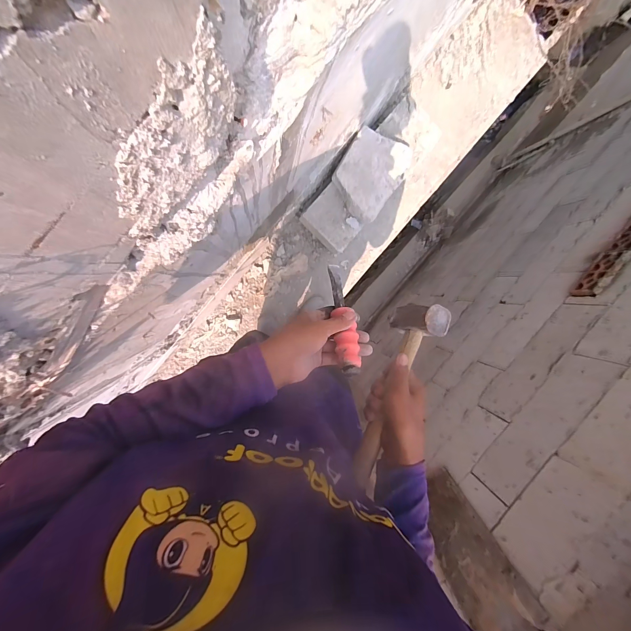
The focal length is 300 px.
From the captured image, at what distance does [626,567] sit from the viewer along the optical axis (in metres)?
0.664

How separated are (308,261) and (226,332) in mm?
445

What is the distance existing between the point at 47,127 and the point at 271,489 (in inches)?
9.94

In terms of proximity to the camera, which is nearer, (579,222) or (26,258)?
(26,258)

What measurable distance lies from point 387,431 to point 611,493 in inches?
31.27

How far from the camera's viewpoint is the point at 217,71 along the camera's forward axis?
199mm

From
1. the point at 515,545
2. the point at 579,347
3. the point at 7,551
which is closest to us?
the point at 7,551

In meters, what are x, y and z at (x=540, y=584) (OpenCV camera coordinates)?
(0.564, 0.675, 0.750)

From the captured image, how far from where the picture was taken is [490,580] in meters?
0.830

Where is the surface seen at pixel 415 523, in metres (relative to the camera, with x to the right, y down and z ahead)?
(0.125, 0.261, 0.375)

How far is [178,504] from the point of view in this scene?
0.602 ft

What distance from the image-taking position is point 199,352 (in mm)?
1225

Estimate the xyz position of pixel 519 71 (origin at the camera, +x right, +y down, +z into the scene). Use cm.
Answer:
(88.1, -105.1, 132.8)

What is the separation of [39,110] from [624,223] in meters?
1.904

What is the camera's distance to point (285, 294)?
50.00 inches

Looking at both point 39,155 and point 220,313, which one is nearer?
point 39,155

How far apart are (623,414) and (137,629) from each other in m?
1.204

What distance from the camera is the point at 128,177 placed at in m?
0.199

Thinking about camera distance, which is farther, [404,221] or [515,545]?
[404,221]

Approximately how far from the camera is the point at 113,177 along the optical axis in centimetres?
19.1

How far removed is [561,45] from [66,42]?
7.163ft

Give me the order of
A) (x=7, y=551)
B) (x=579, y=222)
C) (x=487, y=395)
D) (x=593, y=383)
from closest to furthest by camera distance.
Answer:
(x=7, y=551) < (x=593, y=383) < (x=487, y=395) < (x=579, y=222)

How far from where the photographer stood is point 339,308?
436mm
